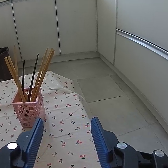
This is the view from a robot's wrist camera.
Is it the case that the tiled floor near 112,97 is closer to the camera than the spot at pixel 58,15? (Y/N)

Y

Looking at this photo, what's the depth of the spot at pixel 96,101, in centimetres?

Depth: 86.7 cm.

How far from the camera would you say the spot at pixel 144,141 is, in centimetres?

I'd estimate 58.8 cm.

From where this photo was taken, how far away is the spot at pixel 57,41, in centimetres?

About 123.3 cm from the camera.

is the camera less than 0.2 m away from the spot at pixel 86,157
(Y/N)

N

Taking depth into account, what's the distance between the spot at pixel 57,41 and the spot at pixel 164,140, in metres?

Just about 1.217 m.

